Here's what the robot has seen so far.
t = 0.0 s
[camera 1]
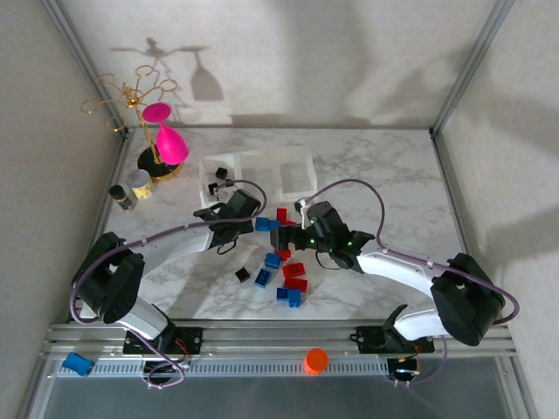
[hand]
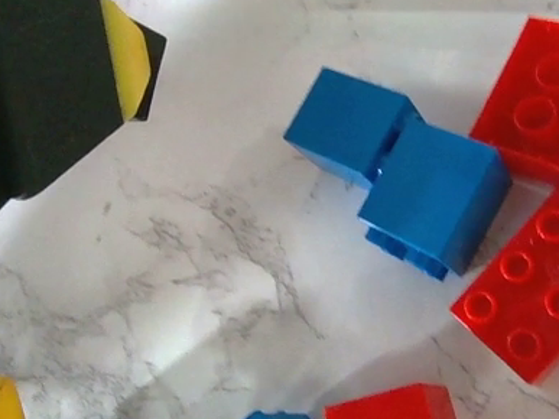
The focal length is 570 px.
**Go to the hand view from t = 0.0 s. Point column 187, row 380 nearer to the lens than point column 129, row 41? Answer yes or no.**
No

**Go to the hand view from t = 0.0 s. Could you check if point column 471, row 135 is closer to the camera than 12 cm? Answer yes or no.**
No

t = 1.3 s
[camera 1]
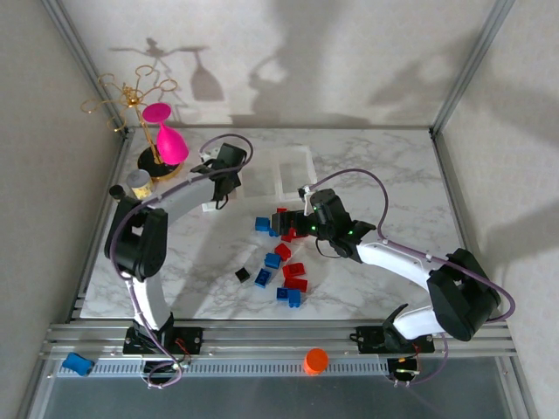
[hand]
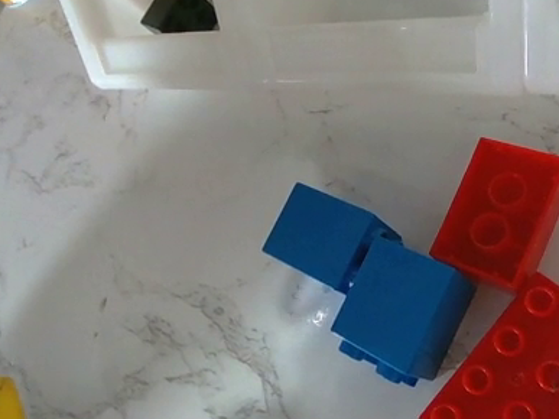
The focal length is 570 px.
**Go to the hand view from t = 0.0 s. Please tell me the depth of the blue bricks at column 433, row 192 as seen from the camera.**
17.6 cm

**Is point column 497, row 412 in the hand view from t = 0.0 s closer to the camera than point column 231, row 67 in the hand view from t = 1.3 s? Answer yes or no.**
Yes

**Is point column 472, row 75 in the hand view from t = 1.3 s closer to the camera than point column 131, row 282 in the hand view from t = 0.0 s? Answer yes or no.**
Yes

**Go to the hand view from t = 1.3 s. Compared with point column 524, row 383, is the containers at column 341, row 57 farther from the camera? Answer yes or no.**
Yes

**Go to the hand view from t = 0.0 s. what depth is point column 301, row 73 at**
25.8 cm

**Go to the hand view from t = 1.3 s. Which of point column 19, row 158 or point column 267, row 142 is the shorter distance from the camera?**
Point column 267, row 142

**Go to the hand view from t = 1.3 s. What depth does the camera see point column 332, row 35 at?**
22.9 cm

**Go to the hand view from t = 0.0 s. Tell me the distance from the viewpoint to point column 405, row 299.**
20.3 cm

